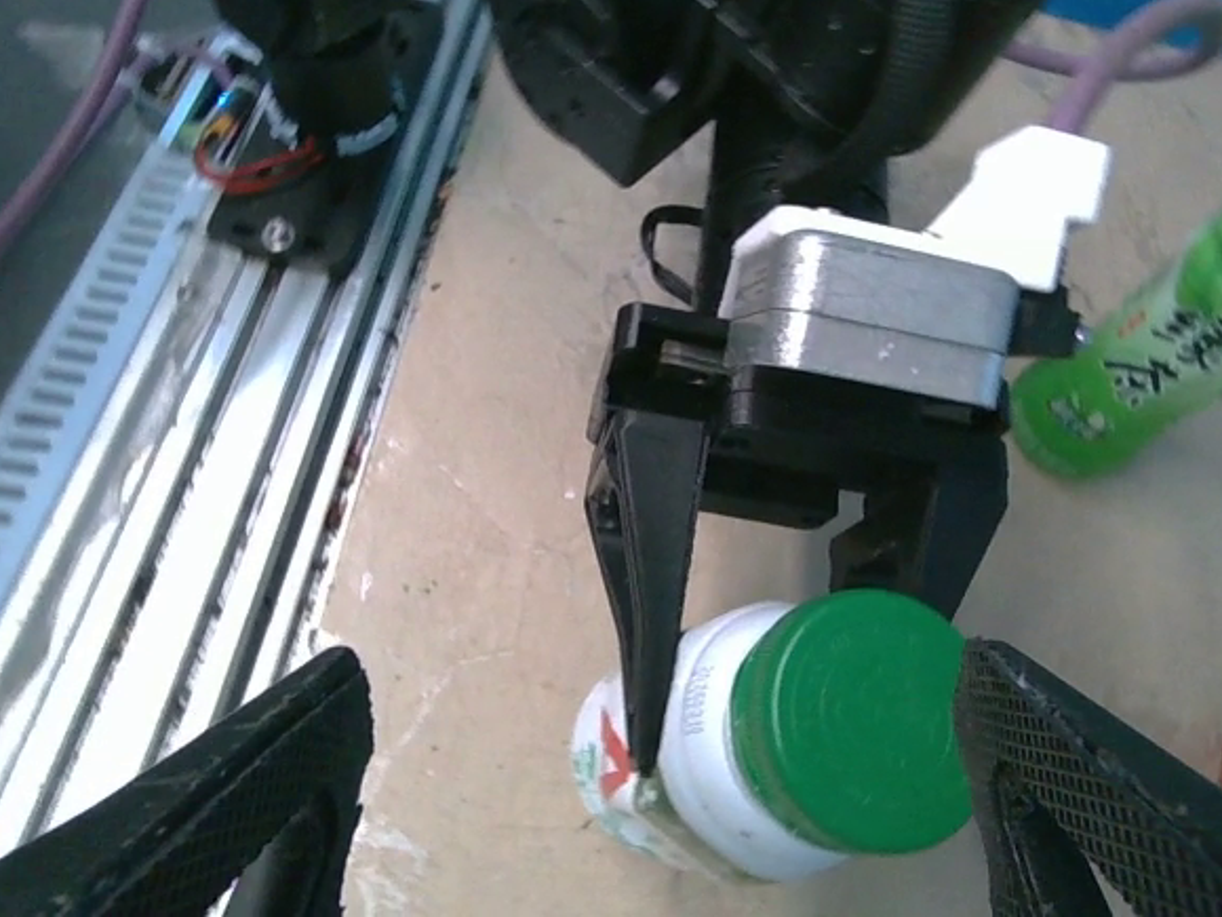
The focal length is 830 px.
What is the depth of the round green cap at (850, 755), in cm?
12.2
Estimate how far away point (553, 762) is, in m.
0.325
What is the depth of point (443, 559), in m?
0.354
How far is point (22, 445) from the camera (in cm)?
34.4
